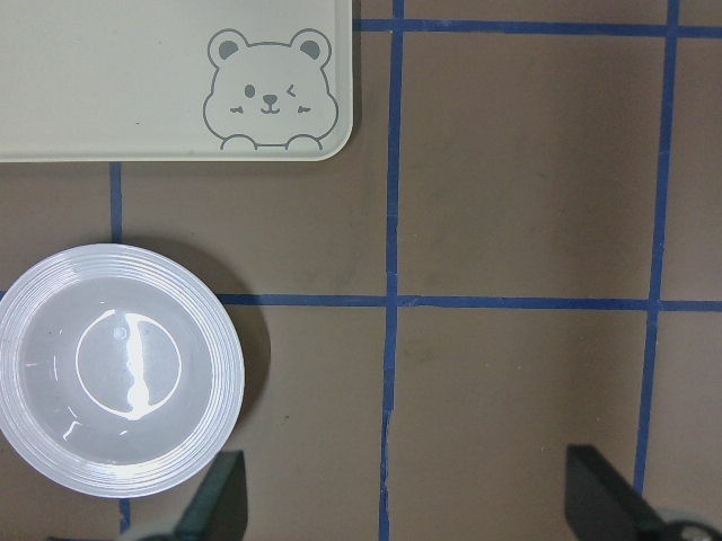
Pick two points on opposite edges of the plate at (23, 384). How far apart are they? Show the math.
Real size ~ 22.7 cm
Edges: (122, 245), (122, 498)
Size in pixels = 498 - 245 = 253 px
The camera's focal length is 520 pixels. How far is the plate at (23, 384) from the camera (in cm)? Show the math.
Depth = focal length * real size / size in pixels = 520 * 22.7 / 253 = 46.7 cm
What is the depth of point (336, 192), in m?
0.464
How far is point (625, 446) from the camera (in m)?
0.493
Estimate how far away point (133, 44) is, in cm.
44.6
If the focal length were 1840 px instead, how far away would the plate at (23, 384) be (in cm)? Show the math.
Depth = focal length * real size / size in pixels = 1840 * 22.7 / 253 = 165.1 cm
